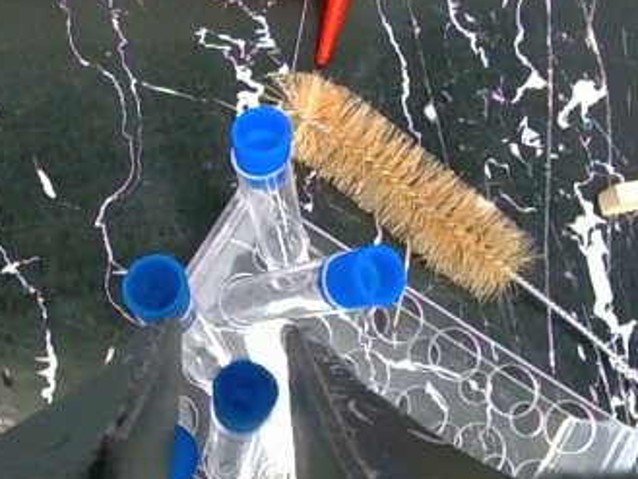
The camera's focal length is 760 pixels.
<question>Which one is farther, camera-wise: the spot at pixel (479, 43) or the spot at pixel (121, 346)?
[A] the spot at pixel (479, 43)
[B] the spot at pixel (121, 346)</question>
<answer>[A]</answer>
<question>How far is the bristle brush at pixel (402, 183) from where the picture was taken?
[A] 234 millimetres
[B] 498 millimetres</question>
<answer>[A]</answer>
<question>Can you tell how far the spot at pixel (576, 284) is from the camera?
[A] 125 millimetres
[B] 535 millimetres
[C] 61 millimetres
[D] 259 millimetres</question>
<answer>[D]</answer>
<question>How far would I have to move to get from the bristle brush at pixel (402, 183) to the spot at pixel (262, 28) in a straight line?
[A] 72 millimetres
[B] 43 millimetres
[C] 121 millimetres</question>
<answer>[A]</answer>
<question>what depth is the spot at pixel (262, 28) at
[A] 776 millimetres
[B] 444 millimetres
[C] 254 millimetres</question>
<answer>[C]</answer>
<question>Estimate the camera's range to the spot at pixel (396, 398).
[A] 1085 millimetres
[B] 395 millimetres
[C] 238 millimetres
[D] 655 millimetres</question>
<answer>[C]</answer>
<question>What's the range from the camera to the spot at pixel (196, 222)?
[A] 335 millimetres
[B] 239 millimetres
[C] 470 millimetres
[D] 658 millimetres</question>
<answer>[B]</answer>
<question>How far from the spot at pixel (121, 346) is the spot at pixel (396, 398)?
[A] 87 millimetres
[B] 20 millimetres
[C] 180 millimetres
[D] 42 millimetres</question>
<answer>[A]</answer>
